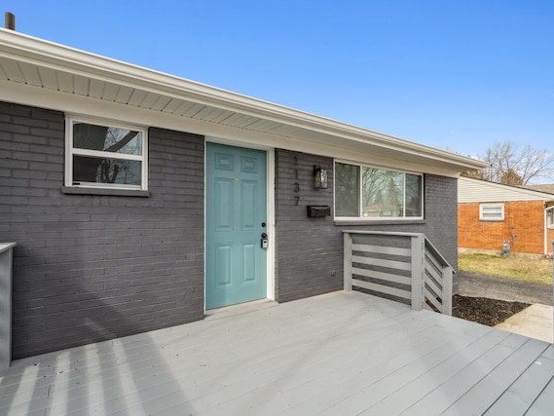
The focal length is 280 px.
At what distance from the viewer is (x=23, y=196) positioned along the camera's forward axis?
95.4 inches

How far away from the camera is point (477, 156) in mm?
24474

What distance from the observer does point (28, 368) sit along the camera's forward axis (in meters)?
2.20

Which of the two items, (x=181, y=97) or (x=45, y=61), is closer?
(x=45, y=61)

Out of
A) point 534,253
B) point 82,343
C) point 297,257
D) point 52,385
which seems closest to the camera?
point 52,385

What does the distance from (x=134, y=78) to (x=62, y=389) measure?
231 centimetres

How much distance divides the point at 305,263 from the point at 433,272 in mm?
1794

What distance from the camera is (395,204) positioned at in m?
5.70

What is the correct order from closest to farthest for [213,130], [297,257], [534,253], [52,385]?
[52,385] → [213,130] → [297,257] → [534,253]

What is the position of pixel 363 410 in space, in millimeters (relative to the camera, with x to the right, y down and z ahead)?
(508, 1184, 1655)

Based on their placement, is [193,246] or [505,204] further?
[505,204]

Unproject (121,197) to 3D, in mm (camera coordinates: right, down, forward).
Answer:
(-1524, -106, 2827)

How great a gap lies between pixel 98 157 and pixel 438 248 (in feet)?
21.7

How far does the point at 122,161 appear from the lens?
9.60 feet

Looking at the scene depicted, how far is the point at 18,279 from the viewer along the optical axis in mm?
2390

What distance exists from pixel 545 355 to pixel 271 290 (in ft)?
9.27

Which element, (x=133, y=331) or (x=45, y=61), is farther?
(x=133, y=331)

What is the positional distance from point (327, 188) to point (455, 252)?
4.46m

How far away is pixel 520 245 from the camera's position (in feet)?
42.6

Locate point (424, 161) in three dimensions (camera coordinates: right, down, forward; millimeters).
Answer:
(2910, -925, 5563)

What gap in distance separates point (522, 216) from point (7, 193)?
56.7 feet

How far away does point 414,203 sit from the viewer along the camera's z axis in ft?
20.0

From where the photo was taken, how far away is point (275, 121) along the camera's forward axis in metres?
3.24
